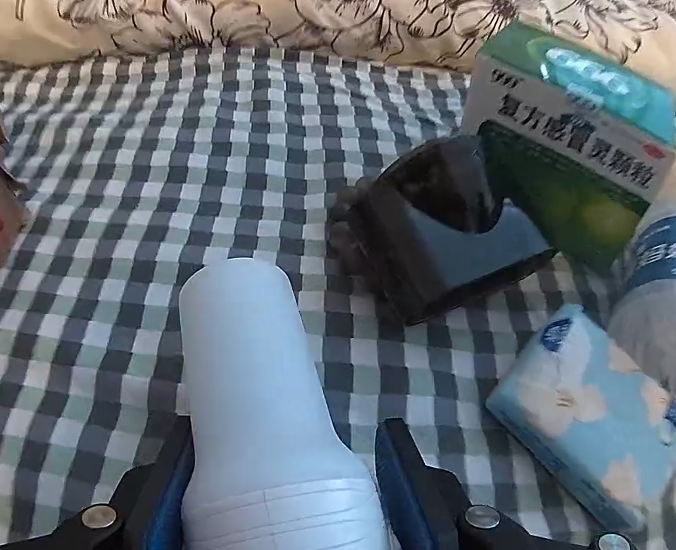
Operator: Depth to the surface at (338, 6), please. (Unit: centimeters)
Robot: about 26.6 centimetres
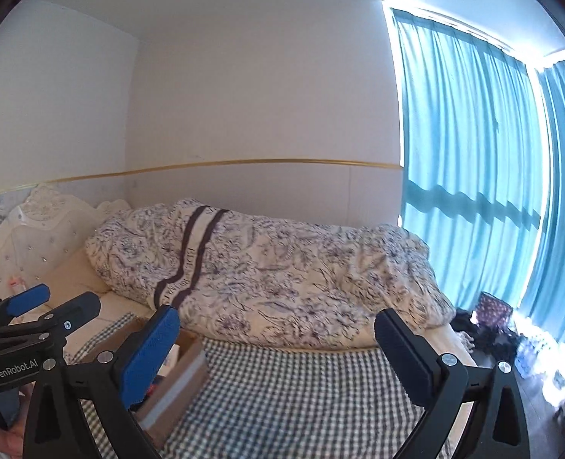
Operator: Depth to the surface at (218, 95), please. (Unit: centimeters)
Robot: about 135.9 centimetres
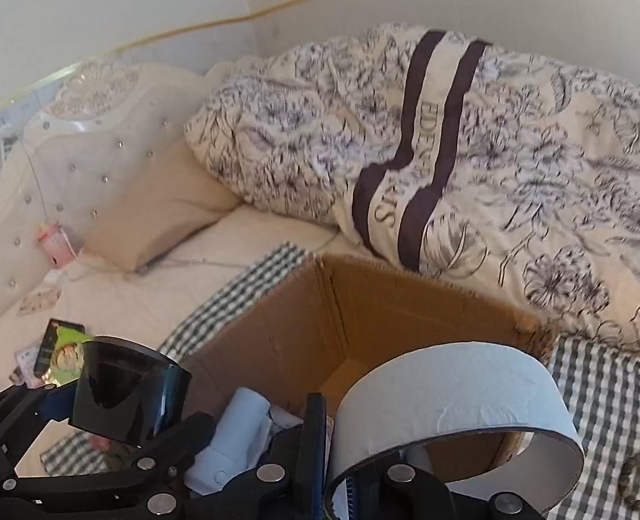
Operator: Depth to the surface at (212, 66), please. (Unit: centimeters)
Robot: about 128.2 centimetres
